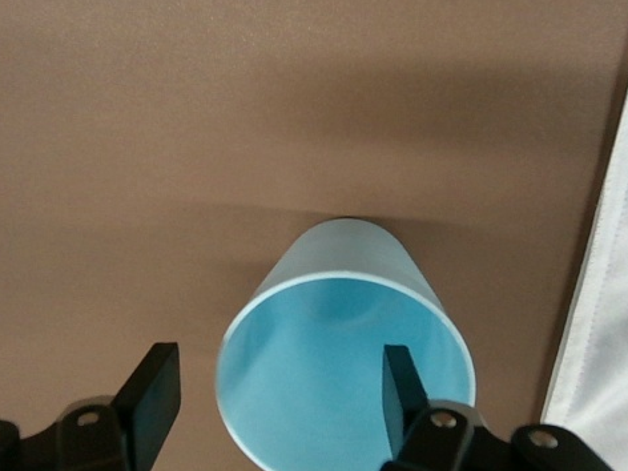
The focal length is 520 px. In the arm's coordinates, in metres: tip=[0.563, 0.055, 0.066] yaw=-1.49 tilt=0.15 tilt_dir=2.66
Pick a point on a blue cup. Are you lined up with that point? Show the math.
Blue cup: at (347, 293)
Going straight down, the gripper lands at: (301, 294)
Offset right in the picture: about 0.021 m
Offset up in the picture: about 0.001 m
Picture right, in the arm's axes = (cos(yaw), sin(yaw)) = (cos(-1.49), sin(-1.49)) = (0.081, -0.997)
Picture up, in the arm's axes = (-sin(yaw), cos(yaw)) = (0.997, 0.081)
Move = offset right * picture right + offset up * picture up = 0.021 * (0.081, -0.997) + 0.001 * (0.997, 0.081) = (0.003, -0.021) m
Goal = tip + move = (0.563, 0.055) + (0.003, -0.021) = (0.566, 0.034) m
Length of the move = sqrt(0.003^2 + (-0.021)^2) = 0.021 m
Lined up (within 0.02 m)? 0.021 >= 0.02, so no
